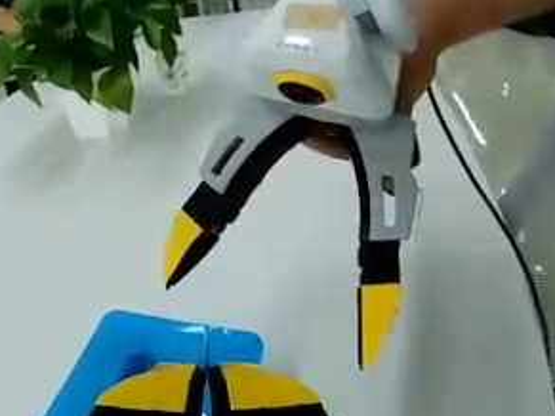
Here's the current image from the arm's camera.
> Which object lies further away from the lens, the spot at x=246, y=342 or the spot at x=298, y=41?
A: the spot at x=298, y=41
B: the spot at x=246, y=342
B: the spot at x=246, y=342
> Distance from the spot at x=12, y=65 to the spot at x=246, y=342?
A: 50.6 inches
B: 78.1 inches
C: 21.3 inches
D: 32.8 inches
C: 21.3 inches
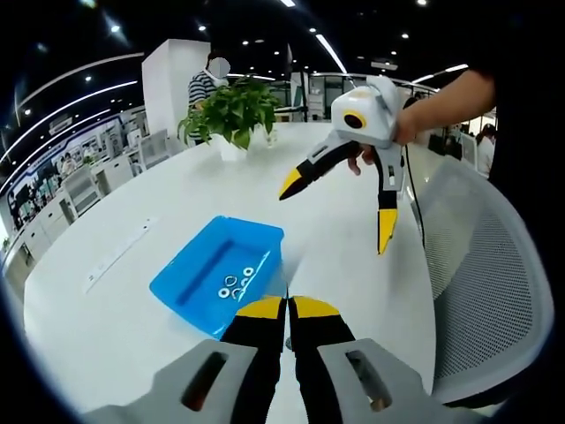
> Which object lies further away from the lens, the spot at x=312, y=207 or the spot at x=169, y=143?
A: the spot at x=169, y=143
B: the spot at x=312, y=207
A: the spot at x=169, y=143
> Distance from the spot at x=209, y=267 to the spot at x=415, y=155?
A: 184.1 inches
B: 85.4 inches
A: 184.1 inches
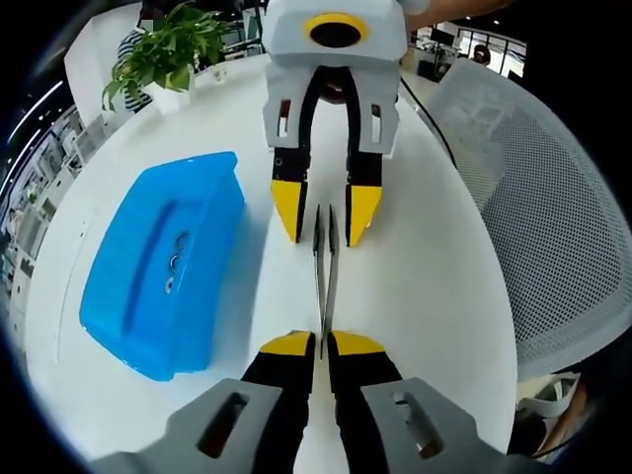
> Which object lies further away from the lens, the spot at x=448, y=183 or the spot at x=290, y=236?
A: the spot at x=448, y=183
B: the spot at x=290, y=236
A: the spot at x=448, y=183
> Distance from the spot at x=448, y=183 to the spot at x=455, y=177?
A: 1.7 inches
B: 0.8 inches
B: 0.8 inches
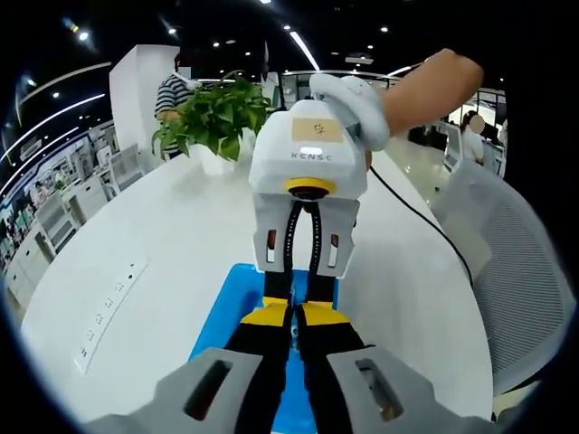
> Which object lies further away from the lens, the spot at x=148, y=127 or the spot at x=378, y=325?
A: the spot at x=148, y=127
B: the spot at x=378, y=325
A: the spot at x=148, y=127
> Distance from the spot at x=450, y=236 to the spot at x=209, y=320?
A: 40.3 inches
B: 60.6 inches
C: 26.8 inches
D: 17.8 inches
D: 17.8 inches
